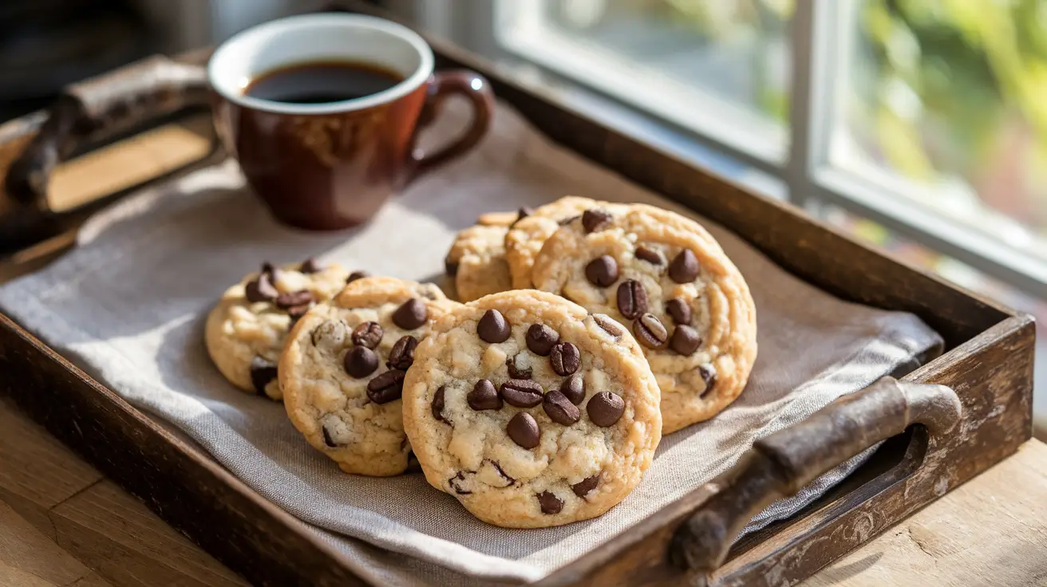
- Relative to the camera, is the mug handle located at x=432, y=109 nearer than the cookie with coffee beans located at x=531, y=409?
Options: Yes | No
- No
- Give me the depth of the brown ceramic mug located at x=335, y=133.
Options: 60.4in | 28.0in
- 28.0in
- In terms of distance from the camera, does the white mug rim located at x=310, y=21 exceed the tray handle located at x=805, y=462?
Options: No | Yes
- Yes
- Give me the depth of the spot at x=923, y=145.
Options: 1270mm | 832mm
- 832mm
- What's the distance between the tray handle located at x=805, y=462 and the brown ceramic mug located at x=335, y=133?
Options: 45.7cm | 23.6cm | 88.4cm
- 23.6cm
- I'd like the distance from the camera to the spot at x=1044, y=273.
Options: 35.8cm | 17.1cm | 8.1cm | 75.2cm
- 75.2cm
